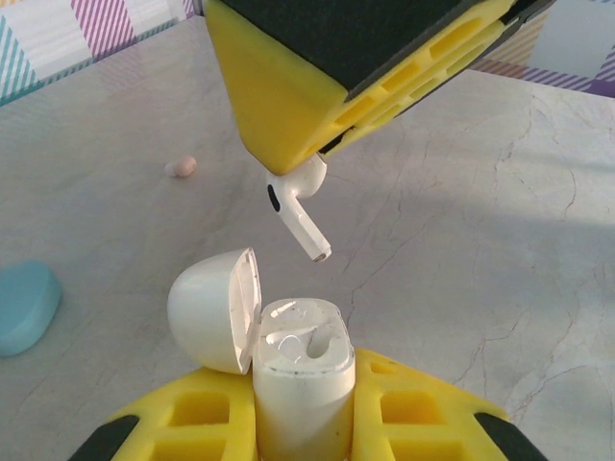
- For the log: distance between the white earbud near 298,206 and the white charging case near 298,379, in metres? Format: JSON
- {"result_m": 0.048}
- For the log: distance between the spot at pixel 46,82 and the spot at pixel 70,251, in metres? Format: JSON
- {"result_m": 0.348}
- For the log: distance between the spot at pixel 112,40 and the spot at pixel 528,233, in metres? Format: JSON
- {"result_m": 0.613}
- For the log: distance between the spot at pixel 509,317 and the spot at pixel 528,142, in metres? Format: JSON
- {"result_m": 0.223}
